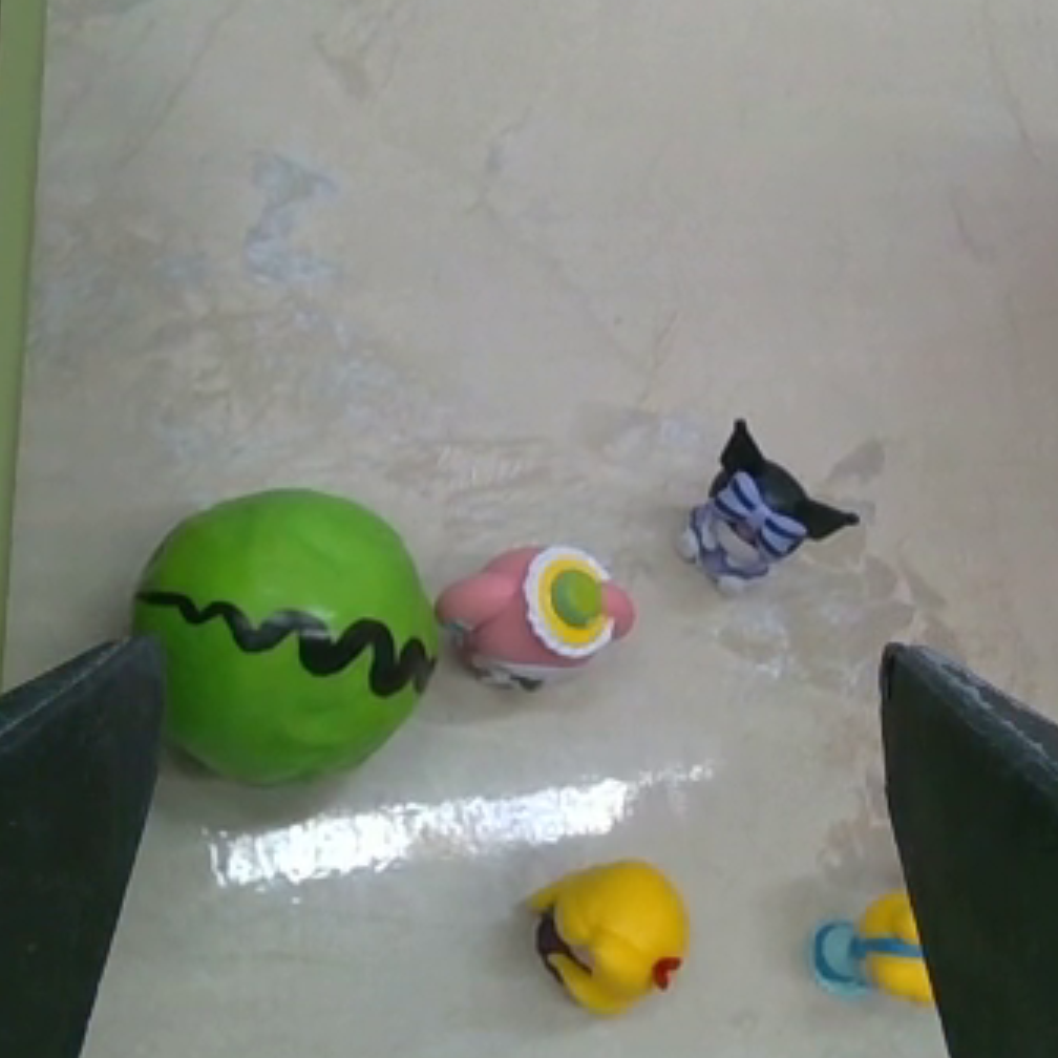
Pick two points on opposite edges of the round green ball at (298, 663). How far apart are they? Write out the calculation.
Physical span ≈ 7.5 cm
Edges: (243, 499), (334, 771)
Span in pixels = √((334 − 243)² + (771 − 499)²) = 287 px
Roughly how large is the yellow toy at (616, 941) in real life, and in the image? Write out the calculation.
Physical span ≈ 3.7 cm
Edges: (581, 870), (644, 997)
Span in pixels = √((644 − 581)² + (997 − 870)²) = 142 px
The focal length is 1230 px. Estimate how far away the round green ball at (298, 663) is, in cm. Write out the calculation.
Distance from the camera = focal length × physical span ÷ span in pixels = 1230 × 7.5 ÷ 287 = 32.1 cm
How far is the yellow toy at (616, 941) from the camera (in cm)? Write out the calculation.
Distance from the camera = focal length × physical span ÷ span in pixels = 1230 × 3.7 ÷ 142 = 32.0 cm
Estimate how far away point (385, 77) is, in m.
0.49
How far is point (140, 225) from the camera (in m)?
0.43
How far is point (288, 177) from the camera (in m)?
0.46
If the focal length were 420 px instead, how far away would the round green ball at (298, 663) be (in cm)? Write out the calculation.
Distance from the camera = focal length × physical span ÷ span in pixels = 420 × 7.5 ÷ 287 = 11.0 cm
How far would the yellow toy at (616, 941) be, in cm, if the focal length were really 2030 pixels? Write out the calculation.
Distance from the camera = focal length × physical span ÷ span in pixels = 2030 × 3.7 ÷ 142 = 52.9 cm
